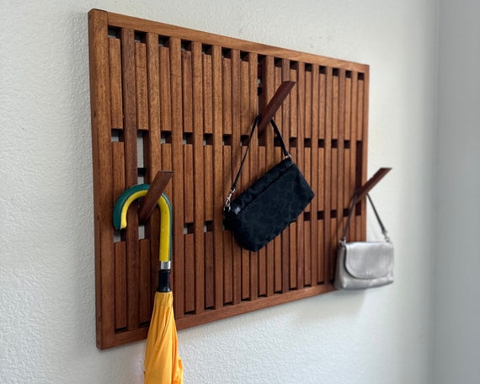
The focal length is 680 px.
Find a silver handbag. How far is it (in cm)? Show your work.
Location: (364, 259)
Edges: (359, 289), (369, 195)
Apparent size = sqrt((369 - 359)^2 + (289 - 195)^2) = 95 px
Real size ≈ 22.3 cm
Distance from the camera = focal length * real size / apparent size = 680 * 22.3 / 95 = 159.6 cm
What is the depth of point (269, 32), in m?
1.474
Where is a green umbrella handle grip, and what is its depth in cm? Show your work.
Location: (163, 216)
Edges: (123, 192), (171, 241)
Apparent size = sqrt((171 - 123)^2 + (241 - 192)^2) = 69 px
Real size ≈ 12.7 cm
Distance from the camera = focal length * real size / apparent size = 680 * 12.7 / 69 = 125.2 cm
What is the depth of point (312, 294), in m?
1.556
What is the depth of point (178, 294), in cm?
133.4
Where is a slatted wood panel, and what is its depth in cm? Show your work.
Location: (203, 154)
Edges: (190, 326), (228, 38)
Apparent size = sqrt((228 - 190)^2 + (326 - 38)^2) = 290 px
Real size ≈ 58.4 cm
Distance from the camera = focal length * real size / apparent size = 680 * 58.4 / 290 = 136.9 cm
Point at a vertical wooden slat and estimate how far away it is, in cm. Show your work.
Location: (130, 175)
Edges: (128, 29), (133, 327)
Apparent size = sqrt((133 - 128)^2 + (327 - 29)^2) = 298 px
Real size ≈ 55.8 cm
Distance from the camera = focal length * real size / apparent size = 680 * 55.8 / 298 = 127.3 cm
